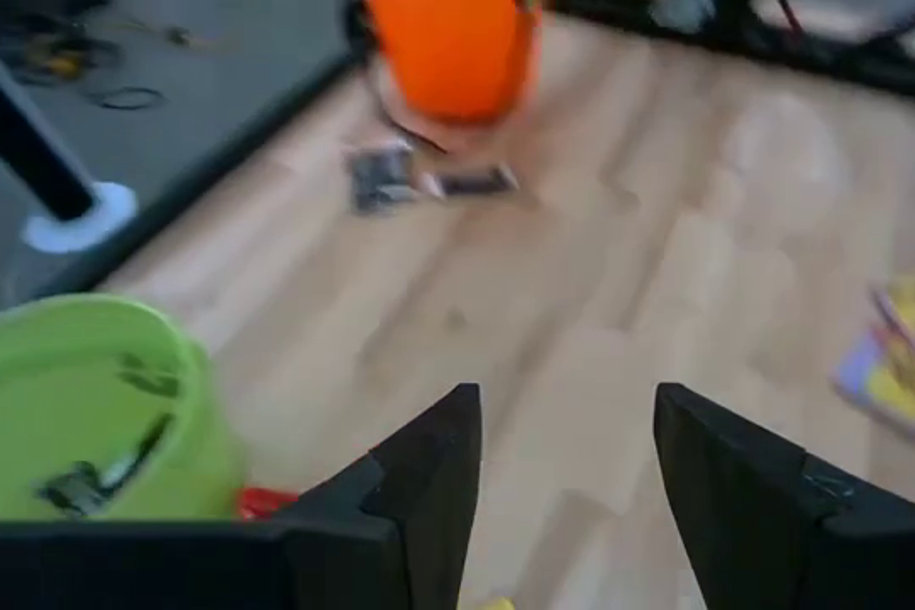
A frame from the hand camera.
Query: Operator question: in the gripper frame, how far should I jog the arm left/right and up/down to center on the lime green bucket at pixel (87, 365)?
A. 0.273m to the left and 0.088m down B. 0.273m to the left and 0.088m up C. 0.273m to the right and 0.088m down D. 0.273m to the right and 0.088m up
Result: A. 0.273m to the left and 0.088m down
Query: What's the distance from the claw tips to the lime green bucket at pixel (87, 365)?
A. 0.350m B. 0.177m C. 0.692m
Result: A. 0.350m
